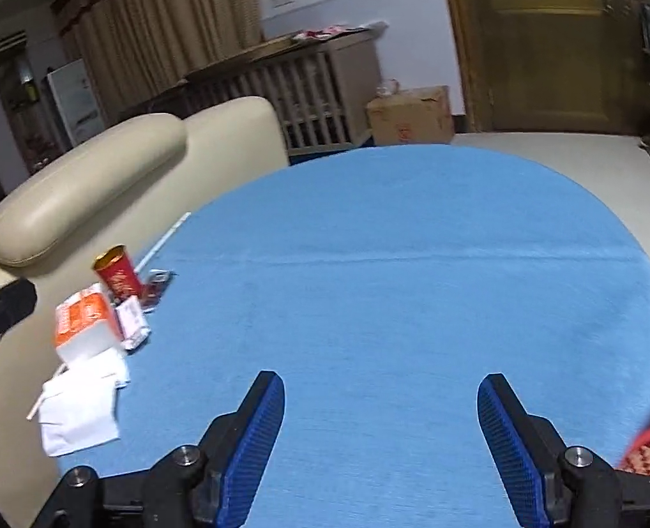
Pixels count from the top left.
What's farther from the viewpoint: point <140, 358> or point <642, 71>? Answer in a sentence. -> That's point <642, 71>.
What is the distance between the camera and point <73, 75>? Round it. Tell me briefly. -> 3.2 metres, roughly.
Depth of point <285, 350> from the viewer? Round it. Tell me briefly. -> Maybe 0.4 metres.
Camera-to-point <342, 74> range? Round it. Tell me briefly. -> Close to 2.0 metres.
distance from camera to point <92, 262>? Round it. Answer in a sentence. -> That's 0.7 metres.
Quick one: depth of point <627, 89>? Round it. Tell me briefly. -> About 1.8 metres.
